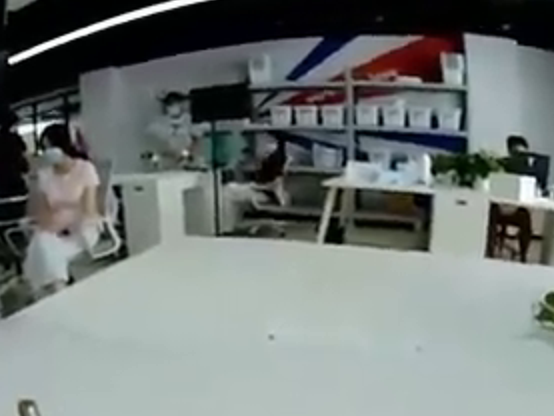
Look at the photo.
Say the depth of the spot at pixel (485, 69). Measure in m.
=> 4.806
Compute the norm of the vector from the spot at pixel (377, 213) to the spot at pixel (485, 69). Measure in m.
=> 2.467
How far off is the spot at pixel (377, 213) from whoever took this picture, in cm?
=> 488.3
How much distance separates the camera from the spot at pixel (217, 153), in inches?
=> 169.4
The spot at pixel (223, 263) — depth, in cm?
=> 99.4
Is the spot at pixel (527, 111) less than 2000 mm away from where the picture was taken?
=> no
